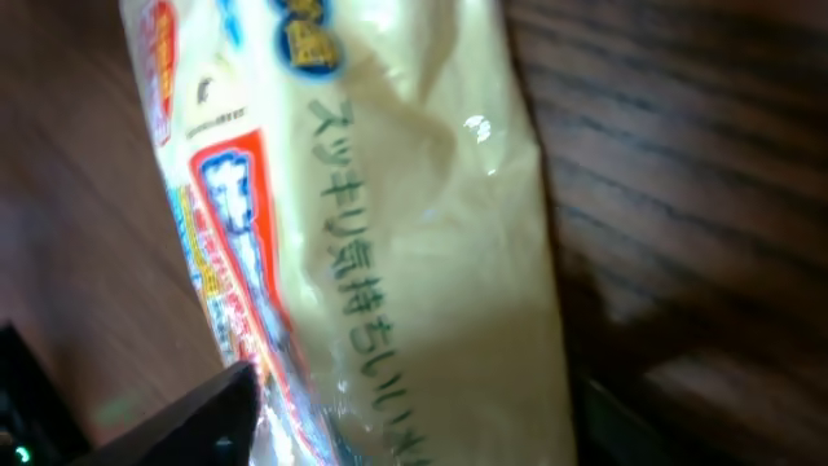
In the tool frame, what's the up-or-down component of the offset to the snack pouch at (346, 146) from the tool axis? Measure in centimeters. Up 5.5 cm
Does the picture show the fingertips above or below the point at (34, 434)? Above
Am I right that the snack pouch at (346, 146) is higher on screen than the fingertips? Yes
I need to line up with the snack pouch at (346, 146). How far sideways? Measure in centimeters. Left 1.1 cm
